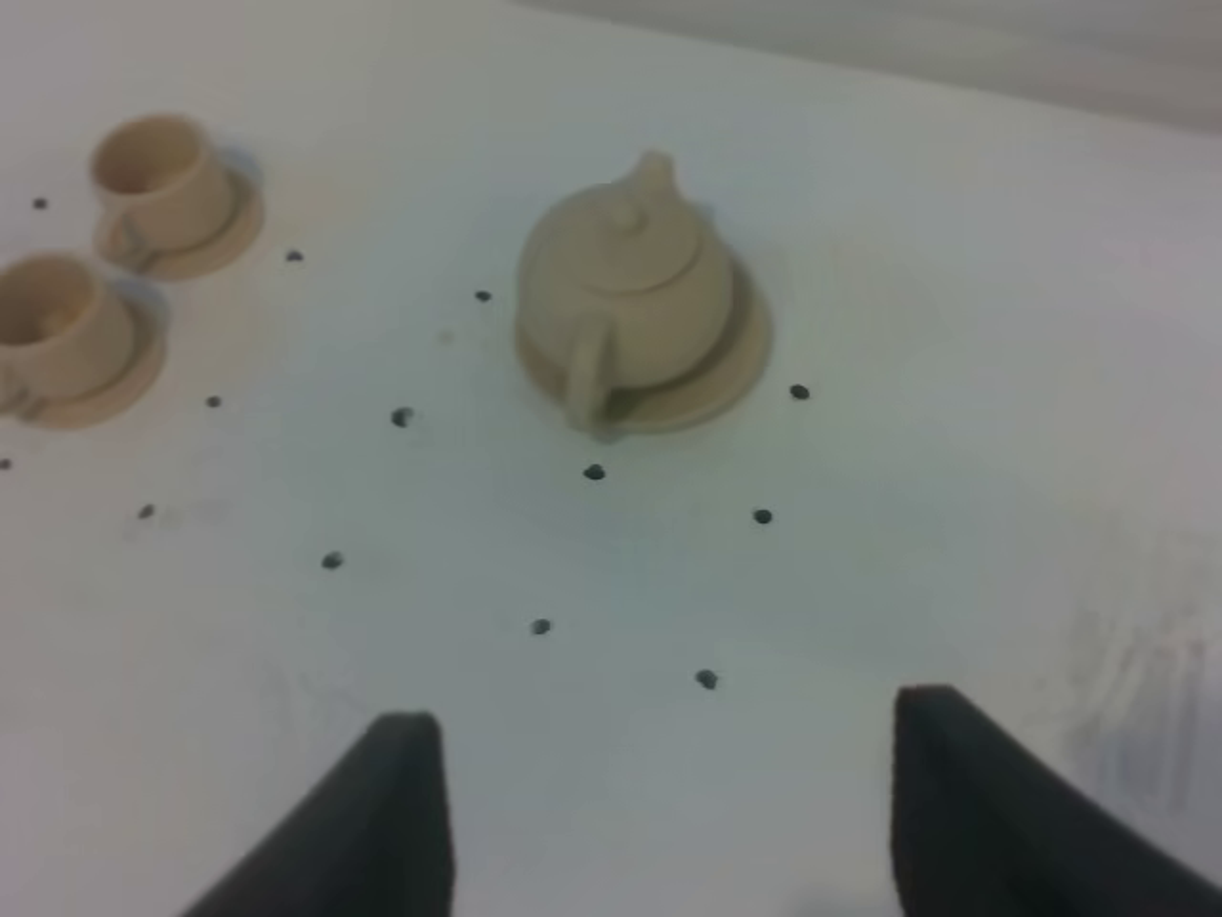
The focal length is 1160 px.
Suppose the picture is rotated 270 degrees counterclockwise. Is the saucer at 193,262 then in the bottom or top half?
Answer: top
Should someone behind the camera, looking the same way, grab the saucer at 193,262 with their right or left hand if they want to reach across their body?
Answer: right
